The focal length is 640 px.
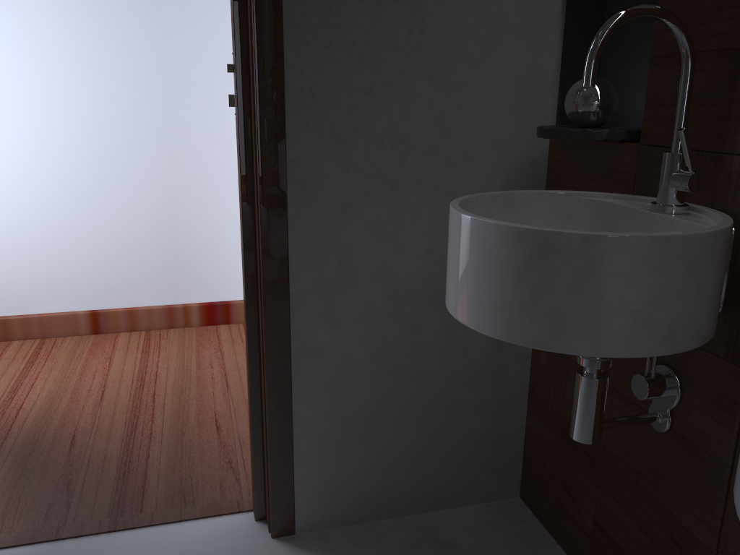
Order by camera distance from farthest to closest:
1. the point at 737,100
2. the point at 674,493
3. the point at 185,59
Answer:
the point at 185,59
the point at 674,493
the point at 737,100

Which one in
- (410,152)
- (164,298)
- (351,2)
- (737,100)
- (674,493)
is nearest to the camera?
(737,100)

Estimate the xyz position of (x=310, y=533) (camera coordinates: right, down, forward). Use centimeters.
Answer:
(-15, 63, 157)

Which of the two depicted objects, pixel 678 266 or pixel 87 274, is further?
pixel 87 274

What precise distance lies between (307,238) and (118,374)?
1.42m

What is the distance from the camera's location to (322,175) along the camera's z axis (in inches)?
53.3

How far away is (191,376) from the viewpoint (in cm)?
244

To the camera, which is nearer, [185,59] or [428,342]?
[428,342]

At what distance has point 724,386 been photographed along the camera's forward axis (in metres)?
1.01

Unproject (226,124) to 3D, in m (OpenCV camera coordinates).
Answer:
(-0.62, -0.66, 2.79)

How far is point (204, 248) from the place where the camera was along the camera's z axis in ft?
9.51

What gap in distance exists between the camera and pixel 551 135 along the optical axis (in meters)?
1.27

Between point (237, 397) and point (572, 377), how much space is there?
4.14 feet

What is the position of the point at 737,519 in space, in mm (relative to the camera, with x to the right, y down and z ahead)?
(578, 381, 1007)

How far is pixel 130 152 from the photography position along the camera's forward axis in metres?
2.71

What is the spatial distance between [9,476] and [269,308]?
39.4 inches

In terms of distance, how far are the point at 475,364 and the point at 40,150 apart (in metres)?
2.05

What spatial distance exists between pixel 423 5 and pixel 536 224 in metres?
0.51

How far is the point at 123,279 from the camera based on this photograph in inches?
112

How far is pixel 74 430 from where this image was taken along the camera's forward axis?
2035 millimetres

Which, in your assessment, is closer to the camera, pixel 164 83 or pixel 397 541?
pixel 397 541

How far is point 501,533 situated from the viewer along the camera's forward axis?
5.18 ft

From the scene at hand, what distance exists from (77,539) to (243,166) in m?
0.98
